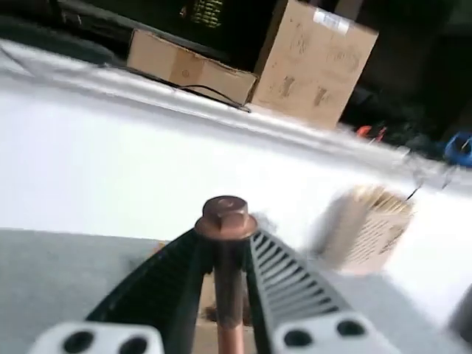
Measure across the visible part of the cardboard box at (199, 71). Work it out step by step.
Real size: about 20.9 cm
Edges: (130, 46), (251, 90)
Size in pixels = sqrt((251 - 130)^2 + (90 - 46)^2) = 129 px
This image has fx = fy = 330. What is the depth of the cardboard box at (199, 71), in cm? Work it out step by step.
Depth = focal length * real size / size in pixels = 330 * 20.9 / 129 = 53.5 cm
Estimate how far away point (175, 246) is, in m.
0.115
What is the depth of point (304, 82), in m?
0.612
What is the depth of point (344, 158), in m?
0.651
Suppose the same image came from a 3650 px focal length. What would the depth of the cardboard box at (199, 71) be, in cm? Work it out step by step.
Depth = focal length * real size / size in pixels = 3650 * 20.9 / 129 = 591.4 cm
